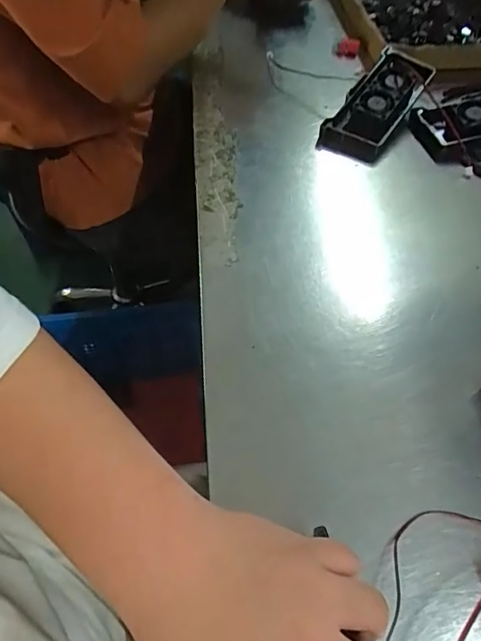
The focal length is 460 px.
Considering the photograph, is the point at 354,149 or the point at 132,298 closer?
the point at 354,149

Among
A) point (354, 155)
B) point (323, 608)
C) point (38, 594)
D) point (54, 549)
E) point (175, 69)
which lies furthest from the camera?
point (175, 69)

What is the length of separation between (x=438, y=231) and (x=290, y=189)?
0.148 m

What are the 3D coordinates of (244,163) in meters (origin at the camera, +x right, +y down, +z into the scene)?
(0.004, -0.163, 0.483)

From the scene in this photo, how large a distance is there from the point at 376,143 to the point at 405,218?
0.102m

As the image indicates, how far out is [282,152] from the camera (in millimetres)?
497

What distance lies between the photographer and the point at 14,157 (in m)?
0.713

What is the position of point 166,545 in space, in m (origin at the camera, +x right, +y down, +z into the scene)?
(-0.035, 0.107, 0.220)

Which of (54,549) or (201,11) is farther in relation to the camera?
(201,11)

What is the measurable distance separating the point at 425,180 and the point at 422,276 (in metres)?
0.136

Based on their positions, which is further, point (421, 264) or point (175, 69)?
point (175, 69)

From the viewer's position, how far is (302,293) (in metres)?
0.392

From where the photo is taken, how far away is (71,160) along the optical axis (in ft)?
2.257

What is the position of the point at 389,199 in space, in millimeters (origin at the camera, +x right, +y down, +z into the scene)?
(147, -119, 458)

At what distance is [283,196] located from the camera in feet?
1.502

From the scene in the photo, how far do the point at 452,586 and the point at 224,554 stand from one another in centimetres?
15.1

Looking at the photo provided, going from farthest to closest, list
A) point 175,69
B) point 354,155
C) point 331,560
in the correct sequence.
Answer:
point 175,69, point 354,155, point 331,560

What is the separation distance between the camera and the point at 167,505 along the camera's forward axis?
232mm

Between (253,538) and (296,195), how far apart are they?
13.03 inches

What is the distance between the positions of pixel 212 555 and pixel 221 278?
23.6 centimetres

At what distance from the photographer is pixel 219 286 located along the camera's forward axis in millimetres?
400

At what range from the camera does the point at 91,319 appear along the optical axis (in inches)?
37.83

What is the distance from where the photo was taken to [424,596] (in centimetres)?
27.2
